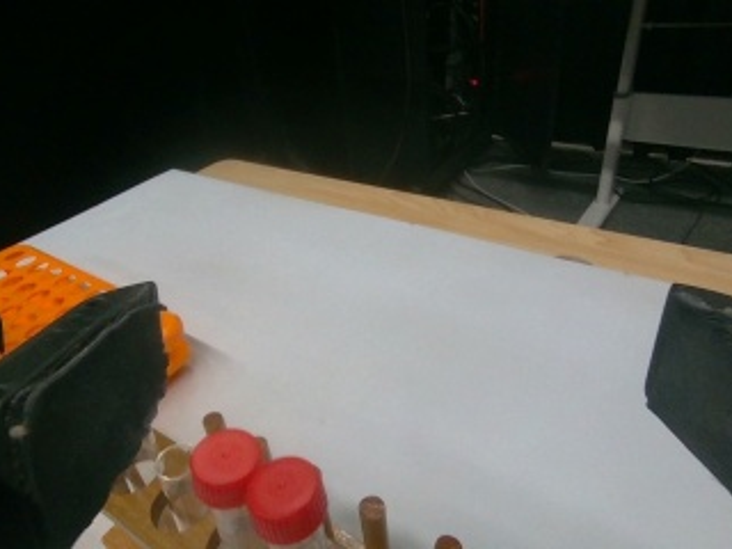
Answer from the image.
Q1. Check: the point at [499, 239] nearer than 120 cm to camera?
A1. Yes

Q2. Guess how far the point at [72, 280] is from the lens. In cm, please.
A2. 40.0

Q3. From the viewpoint of this shot, is the point at [403, 470] under 60 cm away?
A3. Yes

